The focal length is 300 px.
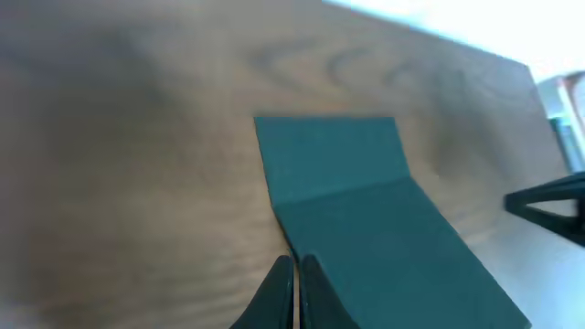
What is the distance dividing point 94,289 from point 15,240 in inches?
1.84

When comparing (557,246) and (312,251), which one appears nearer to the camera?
(312,251)

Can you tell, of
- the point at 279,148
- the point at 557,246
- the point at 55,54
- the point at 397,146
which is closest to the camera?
the point at 55,54

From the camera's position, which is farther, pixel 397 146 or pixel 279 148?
pixel 397 146

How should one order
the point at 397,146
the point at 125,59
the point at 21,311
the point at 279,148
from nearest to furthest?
the point at 21,311 → the point at 125,59 → the point at 279,148 → the point at 397,146

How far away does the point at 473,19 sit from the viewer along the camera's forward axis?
529 millimetres

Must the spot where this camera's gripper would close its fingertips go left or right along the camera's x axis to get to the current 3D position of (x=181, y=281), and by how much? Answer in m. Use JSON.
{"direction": "left", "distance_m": 0.073}

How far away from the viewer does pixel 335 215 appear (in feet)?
0.896

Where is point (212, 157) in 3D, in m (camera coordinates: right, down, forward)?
(-0.063, -0.005, 0.228)

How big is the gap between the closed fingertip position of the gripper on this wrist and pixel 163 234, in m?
0.131

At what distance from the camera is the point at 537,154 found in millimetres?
674

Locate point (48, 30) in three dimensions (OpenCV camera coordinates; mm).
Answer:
(-156, -85, 186)

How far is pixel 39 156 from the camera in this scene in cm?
16.8

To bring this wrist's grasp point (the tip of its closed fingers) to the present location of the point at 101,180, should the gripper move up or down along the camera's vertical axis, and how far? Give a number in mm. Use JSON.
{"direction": "up", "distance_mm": 24}

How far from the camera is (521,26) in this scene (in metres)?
0.607

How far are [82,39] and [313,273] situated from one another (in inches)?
8.64

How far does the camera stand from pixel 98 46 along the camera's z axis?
201 millimetres

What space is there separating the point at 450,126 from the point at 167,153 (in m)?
0.423

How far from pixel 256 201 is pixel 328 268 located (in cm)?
7.9

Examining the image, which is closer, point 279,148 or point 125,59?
point 125,59

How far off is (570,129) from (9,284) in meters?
1.334

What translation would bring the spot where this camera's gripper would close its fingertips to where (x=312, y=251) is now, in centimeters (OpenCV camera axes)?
(1.5, 3.7, 14.6)

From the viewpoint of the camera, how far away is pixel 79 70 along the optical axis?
190 mm

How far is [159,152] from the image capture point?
20.6cm

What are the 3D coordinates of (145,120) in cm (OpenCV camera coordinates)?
(-10.4, -3.1, 20.6)

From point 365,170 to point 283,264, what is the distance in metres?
0.249

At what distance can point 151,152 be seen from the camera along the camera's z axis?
20.3cm
